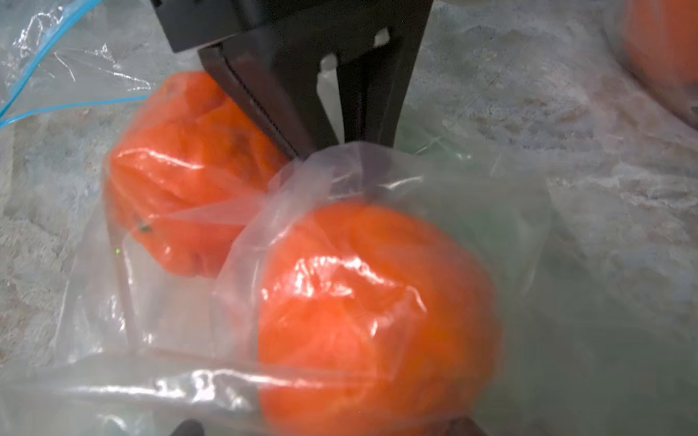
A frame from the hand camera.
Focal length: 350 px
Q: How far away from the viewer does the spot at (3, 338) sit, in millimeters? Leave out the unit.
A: 145
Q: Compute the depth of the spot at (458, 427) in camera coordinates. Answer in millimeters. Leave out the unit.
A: 88
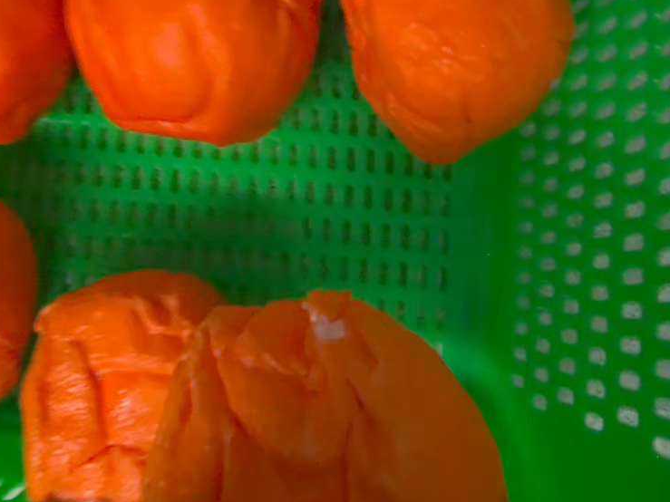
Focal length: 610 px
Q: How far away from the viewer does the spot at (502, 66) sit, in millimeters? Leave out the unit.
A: 153
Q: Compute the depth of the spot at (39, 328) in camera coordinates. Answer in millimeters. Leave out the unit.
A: 164
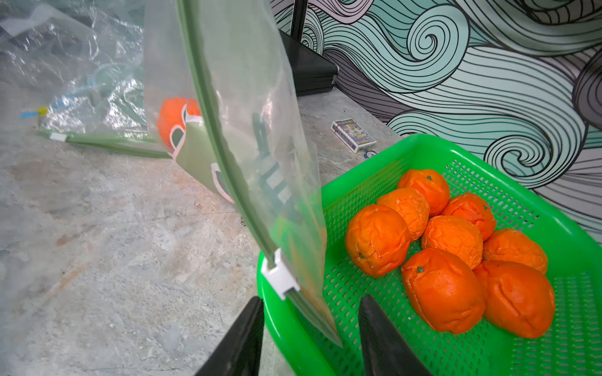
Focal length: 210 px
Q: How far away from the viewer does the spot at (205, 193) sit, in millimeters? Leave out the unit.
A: 285
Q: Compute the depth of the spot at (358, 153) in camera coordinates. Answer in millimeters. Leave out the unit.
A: 453
